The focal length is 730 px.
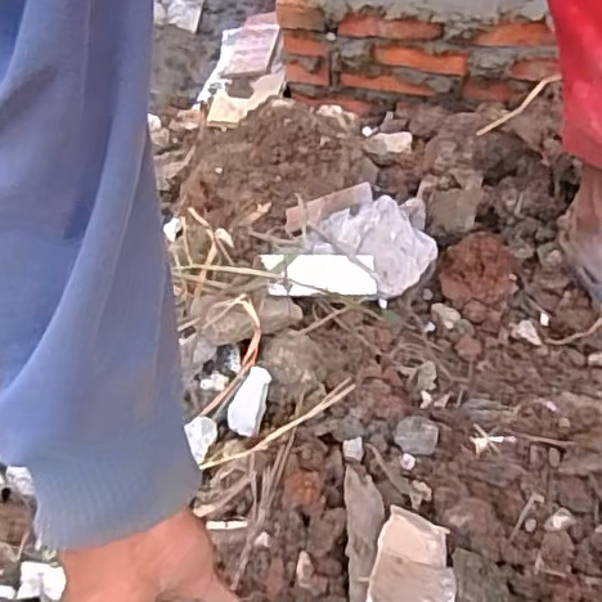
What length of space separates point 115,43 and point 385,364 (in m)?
0.529

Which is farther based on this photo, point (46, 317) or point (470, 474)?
point (470, 474)

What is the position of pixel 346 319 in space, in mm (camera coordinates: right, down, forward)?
(46, 16, 744)

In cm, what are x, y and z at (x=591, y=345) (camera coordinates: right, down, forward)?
(31.0, 4.4, 79.2)

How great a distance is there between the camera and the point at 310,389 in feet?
2.142

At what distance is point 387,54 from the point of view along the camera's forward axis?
1.089 m

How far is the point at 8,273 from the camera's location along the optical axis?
279mm

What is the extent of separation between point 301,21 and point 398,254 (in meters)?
0.478

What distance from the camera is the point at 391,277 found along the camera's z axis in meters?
0.782

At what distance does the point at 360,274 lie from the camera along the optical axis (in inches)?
30.02

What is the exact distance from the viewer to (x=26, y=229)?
26.7cm

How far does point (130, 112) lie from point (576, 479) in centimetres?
43.3

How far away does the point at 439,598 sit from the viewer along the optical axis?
0.456 meters

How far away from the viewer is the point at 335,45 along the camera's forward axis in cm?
109.8

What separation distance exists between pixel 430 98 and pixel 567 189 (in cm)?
32.9

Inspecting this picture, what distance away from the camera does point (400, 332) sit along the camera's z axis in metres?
0.776

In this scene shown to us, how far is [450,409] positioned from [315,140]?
0.424 m

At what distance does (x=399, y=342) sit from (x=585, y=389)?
0.188 metres

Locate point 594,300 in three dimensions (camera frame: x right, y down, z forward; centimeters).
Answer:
(32.7, -0.4, 82.0)
